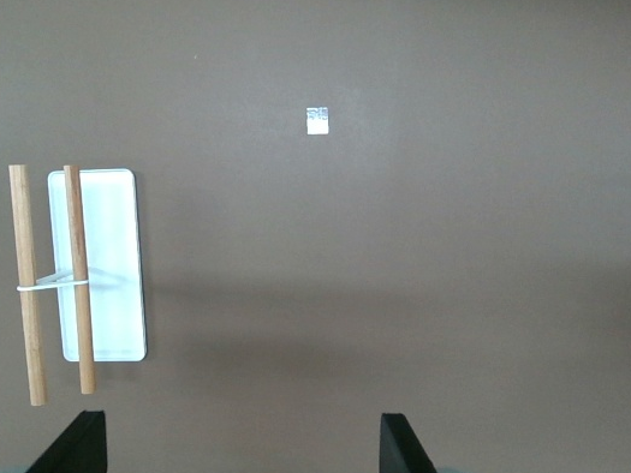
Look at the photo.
Operator: Along the gripper's forward direction, how far do the fingertips have left to the small pale square at (320, 121)?
Robot: 39.4 centimetres
Operator: Does the small pale square at (320, 121) appear on the left or right relative to the tool tip?
Robot: right
Operator: Looking through the gripper camera, what's the vertical distance between the gripper's aim line and the small pale square at (320, 121)?
Robot: up by 17.4 centimetres
